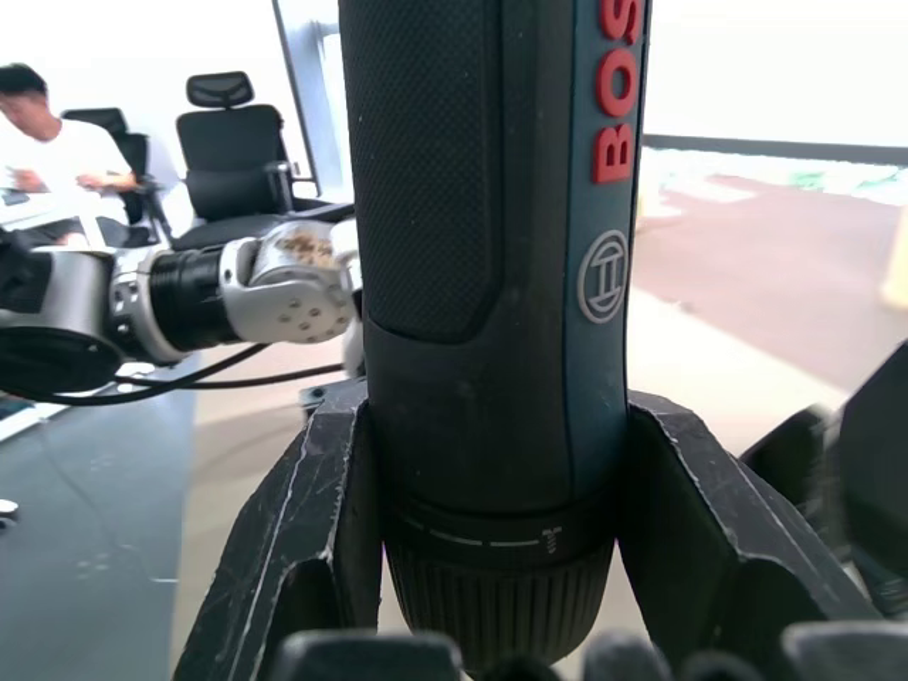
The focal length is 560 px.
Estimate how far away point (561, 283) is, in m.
0.063
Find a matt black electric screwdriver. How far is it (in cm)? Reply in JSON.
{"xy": [493, 109], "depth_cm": 5.7}
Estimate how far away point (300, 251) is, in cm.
29.3
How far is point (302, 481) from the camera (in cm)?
6.5
